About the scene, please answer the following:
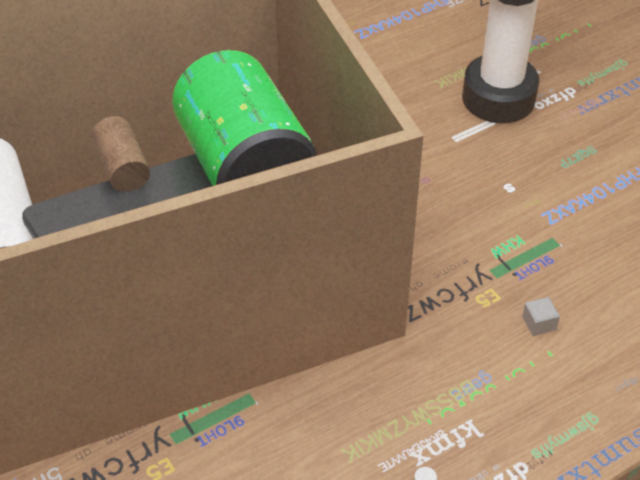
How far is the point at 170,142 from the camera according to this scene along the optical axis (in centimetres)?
100.3

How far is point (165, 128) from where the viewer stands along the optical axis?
98.9 cm

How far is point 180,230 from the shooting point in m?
0.71

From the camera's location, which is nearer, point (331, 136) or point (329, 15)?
point (329, 15)

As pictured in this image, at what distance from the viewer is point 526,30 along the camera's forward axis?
1002 mm

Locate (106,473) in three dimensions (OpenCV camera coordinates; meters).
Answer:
(-0.155, 0.170, 0.823)

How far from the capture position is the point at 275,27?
0.96 metres

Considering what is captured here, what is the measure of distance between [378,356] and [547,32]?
0.44 metres

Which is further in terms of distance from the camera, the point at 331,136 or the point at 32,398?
the point at 331,136

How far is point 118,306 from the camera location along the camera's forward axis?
74.0cm

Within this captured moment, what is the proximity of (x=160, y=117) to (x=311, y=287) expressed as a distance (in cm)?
25.6

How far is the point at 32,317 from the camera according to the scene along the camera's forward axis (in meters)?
0.71

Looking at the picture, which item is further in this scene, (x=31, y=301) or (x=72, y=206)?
(x=72, y=206)

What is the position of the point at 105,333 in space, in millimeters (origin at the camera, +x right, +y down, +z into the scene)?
(-143, 62, 755)

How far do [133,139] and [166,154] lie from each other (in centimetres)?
20.5

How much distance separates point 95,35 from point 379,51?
34.3 centimetres

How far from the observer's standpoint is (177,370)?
0.82m
